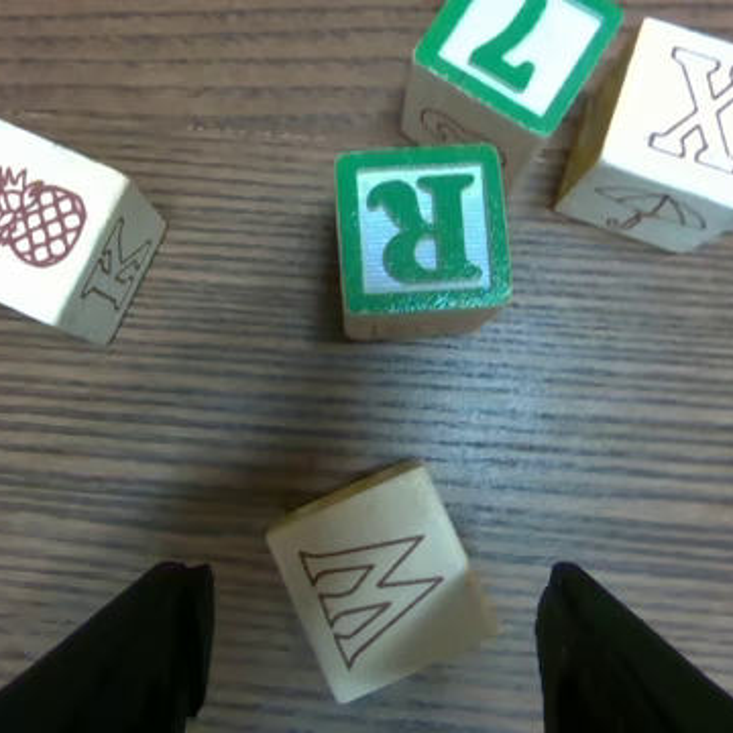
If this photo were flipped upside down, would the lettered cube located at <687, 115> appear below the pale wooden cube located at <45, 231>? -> Yes
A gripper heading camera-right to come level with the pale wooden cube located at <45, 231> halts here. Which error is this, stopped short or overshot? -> Overshot
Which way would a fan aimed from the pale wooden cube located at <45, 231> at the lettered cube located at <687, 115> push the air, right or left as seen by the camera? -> Right
